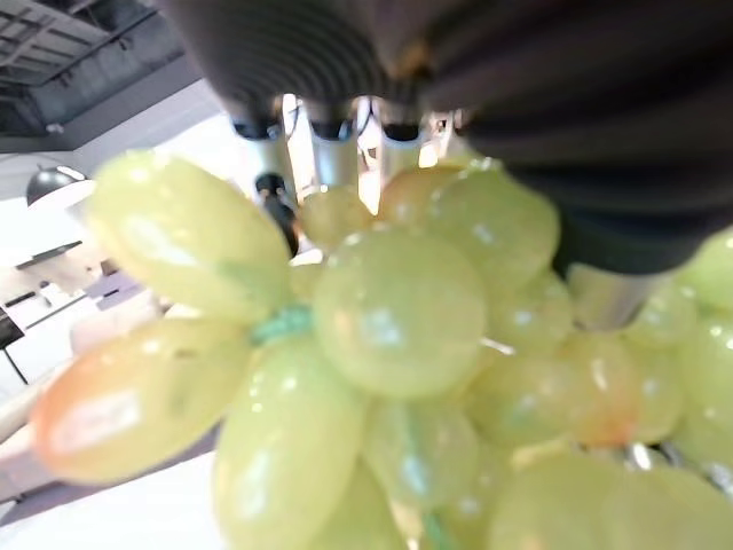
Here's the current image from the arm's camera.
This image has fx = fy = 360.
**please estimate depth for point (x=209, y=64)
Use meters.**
Roughly 0.060 meters from the viewpoint.

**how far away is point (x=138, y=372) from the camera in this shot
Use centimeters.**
5.7 centimeters or so.

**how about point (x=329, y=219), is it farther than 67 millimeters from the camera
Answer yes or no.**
Yes.

